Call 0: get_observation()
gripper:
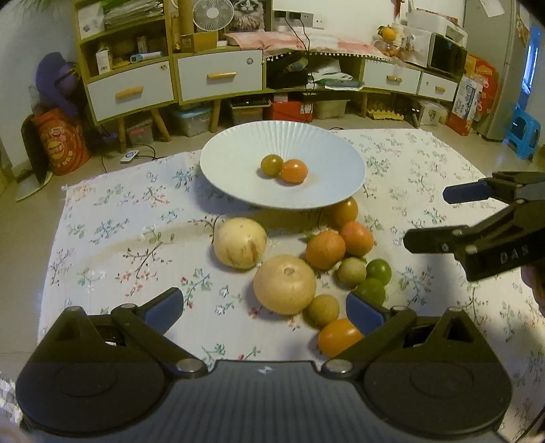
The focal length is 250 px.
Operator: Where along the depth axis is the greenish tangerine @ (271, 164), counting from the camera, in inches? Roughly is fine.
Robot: Somewhere near 13 in.
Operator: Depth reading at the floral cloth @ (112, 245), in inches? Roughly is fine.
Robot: Approximately 10 in.
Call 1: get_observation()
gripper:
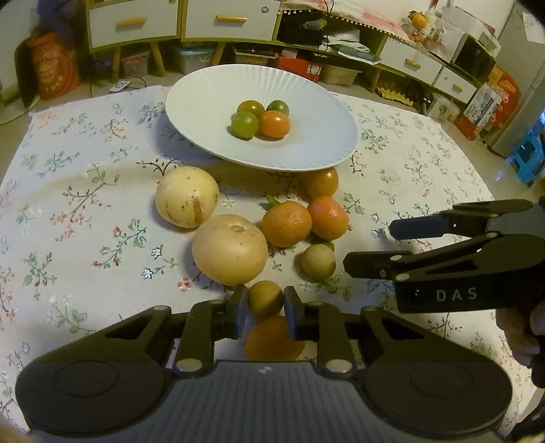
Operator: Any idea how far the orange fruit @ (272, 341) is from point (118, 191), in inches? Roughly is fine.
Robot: Roughly 7 in in a straight line.
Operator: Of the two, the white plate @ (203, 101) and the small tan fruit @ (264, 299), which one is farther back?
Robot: It's the white plate.
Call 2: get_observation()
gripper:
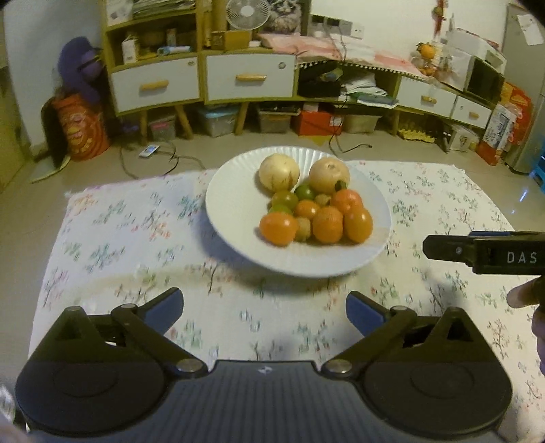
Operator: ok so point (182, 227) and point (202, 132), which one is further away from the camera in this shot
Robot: Looks like point (202, 132).
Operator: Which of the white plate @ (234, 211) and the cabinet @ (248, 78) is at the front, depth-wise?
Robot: I'd say the white plate.
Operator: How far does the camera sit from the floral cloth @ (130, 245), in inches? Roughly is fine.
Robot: It's about 10 in away.
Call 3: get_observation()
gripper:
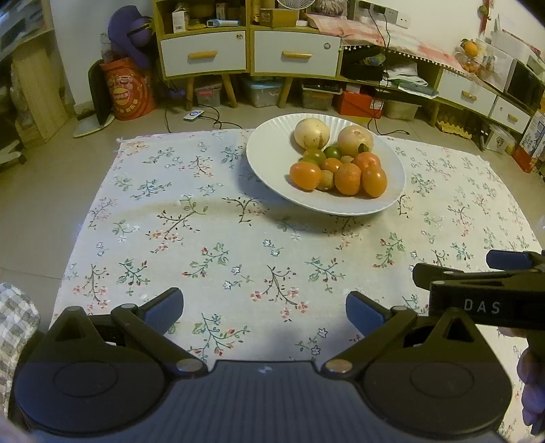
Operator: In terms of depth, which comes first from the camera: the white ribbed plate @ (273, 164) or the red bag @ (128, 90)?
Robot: I'd say the white ribbed plate.
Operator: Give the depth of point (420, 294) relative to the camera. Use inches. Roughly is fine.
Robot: 9 in from the camera.
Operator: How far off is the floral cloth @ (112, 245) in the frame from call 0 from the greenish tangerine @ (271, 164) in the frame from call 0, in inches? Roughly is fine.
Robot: Looks like 9 in.
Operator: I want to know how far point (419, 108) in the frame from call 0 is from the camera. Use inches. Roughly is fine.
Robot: Somewhere near 50 in.
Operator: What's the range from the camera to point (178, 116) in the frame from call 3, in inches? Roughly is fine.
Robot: 42 in or so.
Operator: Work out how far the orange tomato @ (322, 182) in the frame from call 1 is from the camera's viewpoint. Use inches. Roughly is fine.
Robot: 9 in from the camera.
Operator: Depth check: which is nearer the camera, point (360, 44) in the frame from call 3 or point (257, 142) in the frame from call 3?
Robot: Point (257, 142) in the frame from call 3, I think.
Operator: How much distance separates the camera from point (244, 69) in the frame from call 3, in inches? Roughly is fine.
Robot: Depth: 36 in.
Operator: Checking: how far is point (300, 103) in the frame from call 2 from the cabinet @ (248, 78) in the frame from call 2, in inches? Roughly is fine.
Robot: approx 11 in
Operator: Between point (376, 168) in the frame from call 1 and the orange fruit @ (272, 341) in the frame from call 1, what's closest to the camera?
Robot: The orange fruit @ (272, 341) in the frame from call 1 is nearer the lens.
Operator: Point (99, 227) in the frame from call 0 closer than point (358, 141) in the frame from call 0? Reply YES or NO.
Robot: YES
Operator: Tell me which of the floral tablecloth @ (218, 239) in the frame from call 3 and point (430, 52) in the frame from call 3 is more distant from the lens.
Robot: Farther: point (430, 52) in the frame from call 3
